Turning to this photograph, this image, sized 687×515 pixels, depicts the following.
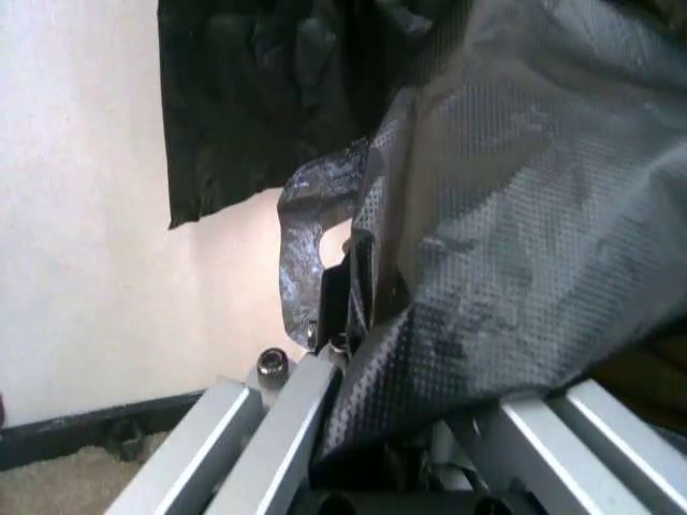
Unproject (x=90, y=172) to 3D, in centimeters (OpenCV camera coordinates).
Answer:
(-22.9, -6.1, 31.6)

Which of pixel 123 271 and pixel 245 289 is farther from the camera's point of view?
pixel 245 289

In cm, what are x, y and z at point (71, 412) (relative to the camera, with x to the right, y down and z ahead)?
(-34.3, 14.4, 43.9)

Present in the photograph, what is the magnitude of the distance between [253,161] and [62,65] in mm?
156

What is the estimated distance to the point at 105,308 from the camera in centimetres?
38.6

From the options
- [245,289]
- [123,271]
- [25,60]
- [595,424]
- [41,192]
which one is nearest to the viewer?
[595,424]

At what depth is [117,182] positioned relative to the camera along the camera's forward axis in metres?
0.328

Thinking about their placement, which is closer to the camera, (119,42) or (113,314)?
(119,42)

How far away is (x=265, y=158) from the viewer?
32.8cm

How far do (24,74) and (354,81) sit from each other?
268mm

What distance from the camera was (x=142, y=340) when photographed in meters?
0.423

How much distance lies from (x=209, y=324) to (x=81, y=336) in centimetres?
13.8

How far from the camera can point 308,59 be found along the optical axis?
30.2 cm

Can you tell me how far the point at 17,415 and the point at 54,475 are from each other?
0.073 meters

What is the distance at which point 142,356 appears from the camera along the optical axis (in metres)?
0.434

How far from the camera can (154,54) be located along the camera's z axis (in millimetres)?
289

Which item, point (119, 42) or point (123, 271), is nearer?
point (119, 42)

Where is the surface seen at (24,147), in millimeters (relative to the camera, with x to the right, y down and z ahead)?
(-267, -72, 291)

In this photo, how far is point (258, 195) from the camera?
384mm

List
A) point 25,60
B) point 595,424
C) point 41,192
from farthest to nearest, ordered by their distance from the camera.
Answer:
point 41,192 → point 25,60 → point 595,424

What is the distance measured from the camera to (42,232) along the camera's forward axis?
328mm

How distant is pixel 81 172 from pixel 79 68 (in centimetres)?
7.1

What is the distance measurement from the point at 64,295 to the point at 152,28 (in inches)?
9.16
